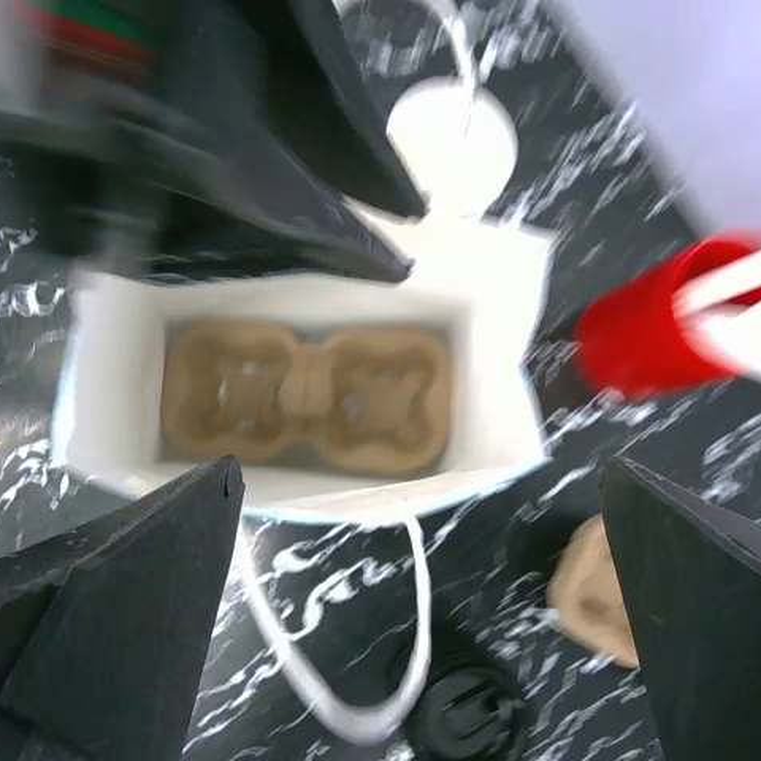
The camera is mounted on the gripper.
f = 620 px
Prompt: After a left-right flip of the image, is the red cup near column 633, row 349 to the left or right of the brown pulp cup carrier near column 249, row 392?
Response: Left

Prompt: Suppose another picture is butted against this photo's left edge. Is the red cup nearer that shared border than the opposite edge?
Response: No

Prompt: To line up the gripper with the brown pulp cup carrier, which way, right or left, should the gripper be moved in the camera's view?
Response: Left

